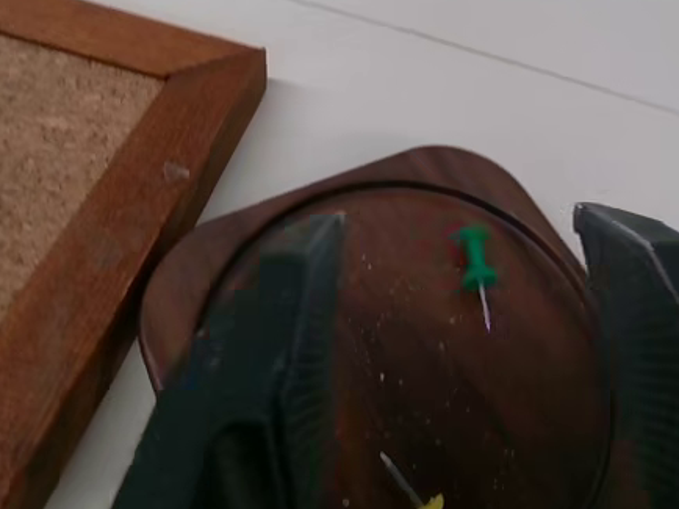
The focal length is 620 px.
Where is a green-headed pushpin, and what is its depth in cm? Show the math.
Position in the image: (481, 274)
Edge pixels: (472, 226), (485, 325)
Apparent size = sqrt((485 - 472)^2 + (325 - 226)^2) = 100 px
Physical size: about 2.4 cm
Distance from the camera = focal length * physical size / apparent size = 620 * 2.4 / 100 = 14.9 cm
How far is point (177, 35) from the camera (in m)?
0.164
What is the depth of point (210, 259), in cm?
12.8
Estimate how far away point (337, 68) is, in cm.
18.6
